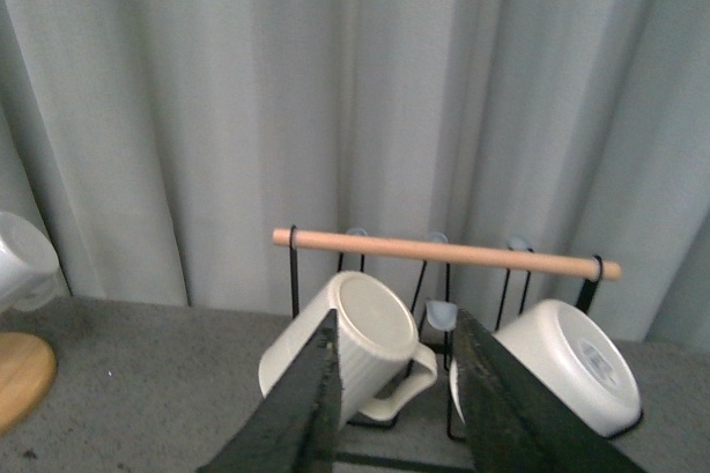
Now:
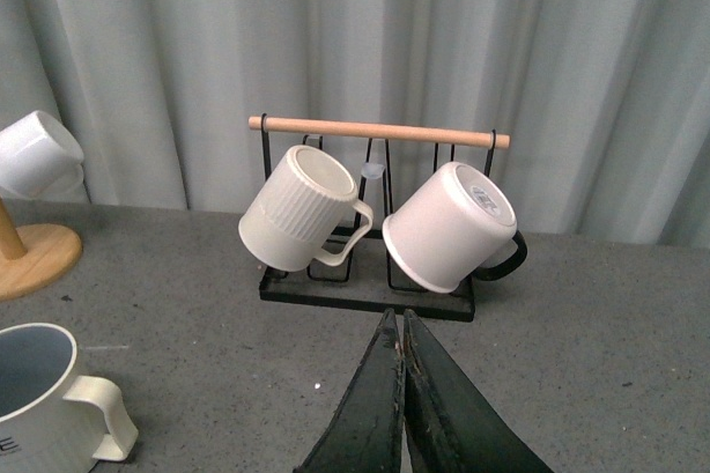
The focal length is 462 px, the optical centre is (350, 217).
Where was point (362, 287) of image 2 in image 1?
[411, 431]
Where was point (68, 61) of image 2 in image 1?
[44, 138]
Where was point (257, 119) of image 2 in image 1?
[284, 234]
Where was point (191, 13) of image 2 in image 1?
[198, 85]
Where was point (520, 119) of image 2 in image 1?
[591, 207]
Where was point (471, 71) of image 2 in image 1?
[545, 157]
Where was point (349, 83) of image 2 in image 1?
[393, 169]
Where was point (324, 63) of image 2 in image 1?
[361, 142]
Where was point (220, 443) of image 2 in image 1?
out of view
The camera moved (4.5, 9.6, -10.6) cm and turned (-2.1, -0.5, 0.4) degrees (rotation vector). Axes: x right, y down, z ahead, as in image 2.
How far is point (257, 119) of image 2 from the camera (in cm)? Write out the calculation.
In image 1: (284, 234)
Lens distortion: small
Corrected for the turn = (284, 234) rotated by (2.1, 0.5, -0.4) degrees = (288, 217)
Parallax in y = 217 - 119 = 98 px
Pixels from centre = 217 - 217 = 0 px
Depth = (focal length × move down - pixels from centre × move ahead) / parallax = (462 × 9.6 - 0 × (-10.6)) / 98 = (4435.2 - 0) / 98 = 4435.2 / 98 = 45.3 cm
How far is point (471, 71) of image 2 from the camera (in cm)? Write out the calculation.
In image 1: (545, 157)
Lens distortion: small
Corrected for the turn = (545, 157) rotated by (2.1, 0.5, -0.4) degrees = (550, 138)
Parallax in x = 550 - 471 = 79 px
Pixels from centre = 550 - 350 = 200 px
Depth = (focal length × move right - pixels from centre × move ahead) / parallax = (462 × 4.5 - 200 × (-10.6)) / 79 = (2079 - (-2120)) / 79 = 4199 / 79 = 53.2 cm
